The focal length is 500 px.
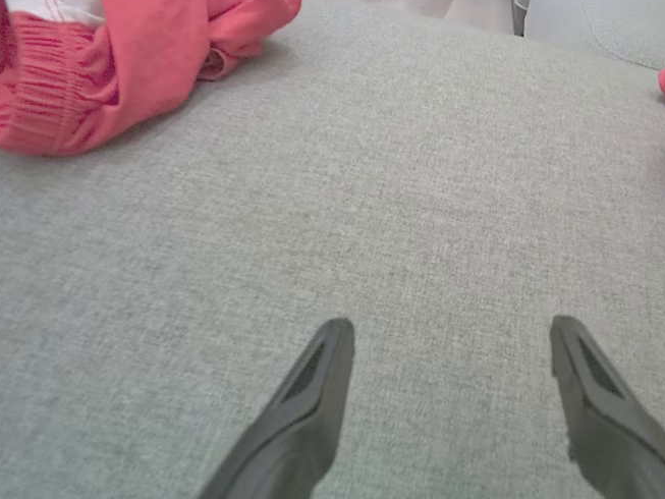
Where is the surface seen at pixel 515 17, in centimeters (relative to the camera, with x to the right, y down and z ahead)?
(64.6, -83.0, 174.0)

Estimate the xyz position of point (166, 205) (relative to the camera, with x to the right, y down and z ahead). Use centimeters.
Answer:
(-5.6, -1.5, 19.3)

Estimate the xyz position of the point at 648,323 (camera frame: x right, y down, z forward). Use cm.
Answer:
(10.8, 2.5, 15.3)

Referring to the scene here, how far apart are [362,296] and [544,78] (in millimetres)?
222

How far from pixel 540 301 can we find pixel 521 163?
0.083 meters

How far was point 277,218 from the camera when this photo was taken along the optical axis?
189 millimetres

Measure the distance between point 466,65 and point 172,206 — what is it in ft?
0.665

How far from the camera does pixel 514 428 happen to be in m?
0.132

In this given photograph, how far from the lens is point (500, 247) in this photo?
17.8 centimetres

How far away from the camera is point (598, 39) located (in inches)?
23.95

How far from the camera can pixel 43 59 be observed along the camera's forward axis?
0.656ft

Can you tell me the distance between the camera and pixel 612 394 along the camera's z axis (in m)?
0.073

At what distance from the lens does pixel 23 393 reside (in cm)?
14.7

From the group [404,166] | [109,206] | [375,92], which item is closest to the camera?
[109,206]

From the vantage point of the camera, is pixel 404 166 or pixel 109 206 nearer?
pixel 109 206

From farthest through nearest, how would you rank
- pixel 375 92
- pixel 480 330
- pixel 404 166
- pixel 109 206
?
pixel 375 92 → pixel 404 166 → pixel 109 206 → pixel 480 330

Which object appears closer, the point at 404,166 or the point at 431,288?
the point at 431,288

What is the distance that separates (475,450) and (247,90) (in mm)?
198

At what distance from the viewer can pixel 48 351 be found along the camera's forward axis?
0.155m

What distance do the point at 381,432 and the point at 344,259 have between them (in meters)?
0.063

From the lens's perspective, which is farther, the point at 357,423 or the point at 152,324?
the point at 152,324

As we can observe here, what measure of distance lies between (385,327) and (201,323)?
0.055 metres

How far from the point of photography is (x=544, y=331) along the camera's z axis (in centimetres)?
15.2
